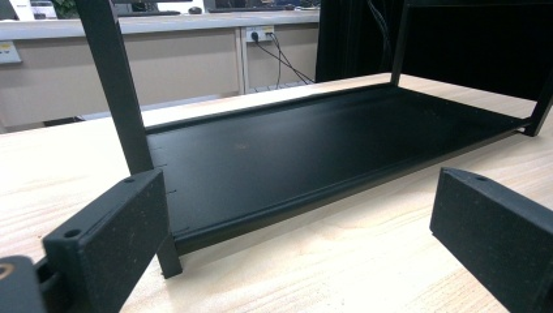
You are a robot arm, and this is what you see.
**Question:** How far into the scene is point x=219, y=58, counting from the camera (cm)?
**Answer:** 143.7 cm

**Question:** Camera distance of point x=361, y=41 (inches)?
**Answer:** 52.3 in

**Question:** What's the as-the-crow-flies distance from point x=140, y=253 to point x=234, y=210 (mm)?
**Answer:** 99 mm

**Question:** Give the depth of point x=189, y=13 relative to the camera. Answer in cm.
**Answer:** 155.4 cm

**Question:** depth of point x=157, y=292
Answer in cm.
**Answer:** 13.7 cm

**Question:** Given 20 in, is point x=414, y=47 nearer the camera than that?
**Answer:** No

